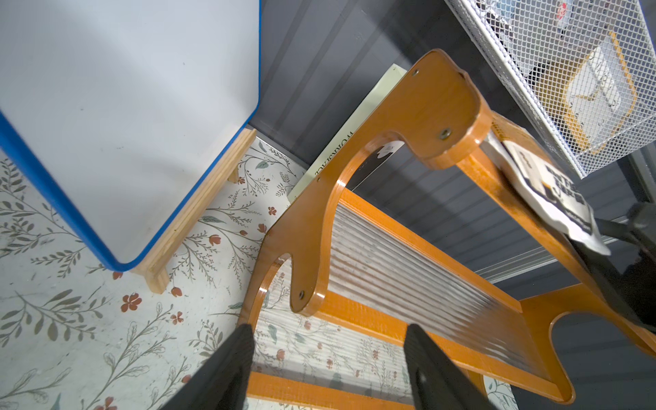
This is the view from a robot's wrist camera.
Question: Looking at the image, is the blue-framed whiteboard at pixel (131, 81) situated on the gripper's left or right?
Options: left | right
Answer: left

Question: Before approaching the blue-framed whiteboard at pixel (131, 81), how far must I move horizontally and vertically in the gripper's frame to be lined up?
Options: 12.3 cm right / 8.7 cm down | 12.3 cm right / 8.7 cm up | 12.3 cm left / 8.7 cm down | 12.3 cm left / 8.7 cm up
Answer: 12.3 cm left / 8.7 cm up

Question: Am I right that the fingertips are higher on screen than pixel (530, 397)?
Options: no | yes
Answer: yes

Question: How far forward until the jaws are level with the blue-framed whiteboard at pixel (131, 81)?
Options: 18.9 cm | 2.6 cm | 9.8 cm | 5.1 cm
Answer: 9.8 cm

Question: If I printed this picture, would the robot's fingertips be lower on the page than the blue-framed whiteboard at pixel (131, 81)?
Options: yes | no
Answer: yes

